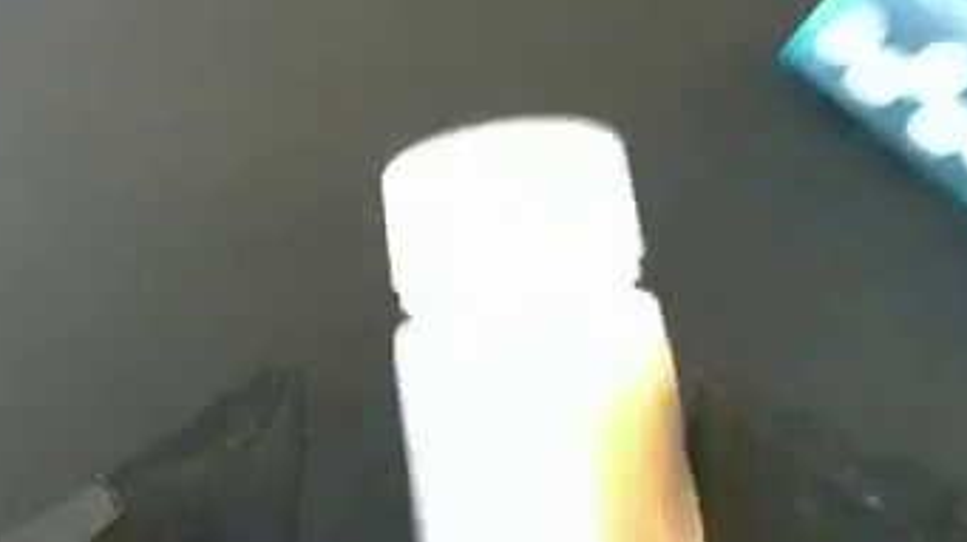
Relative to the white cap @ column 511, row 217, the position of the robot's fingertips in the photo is lower.
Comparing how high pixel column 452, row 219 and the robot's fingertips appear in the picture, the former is higher.
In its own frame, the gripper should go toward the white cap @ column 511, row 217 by 0.1 centimetres right and 2.1 centimetres up.
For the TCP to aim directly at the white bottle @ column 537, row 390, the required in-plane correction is 0.3 centimetres right and 0.5 centimetres up.
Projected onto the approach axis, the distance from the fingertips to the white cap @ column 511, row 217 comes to 0.7 centimetres.
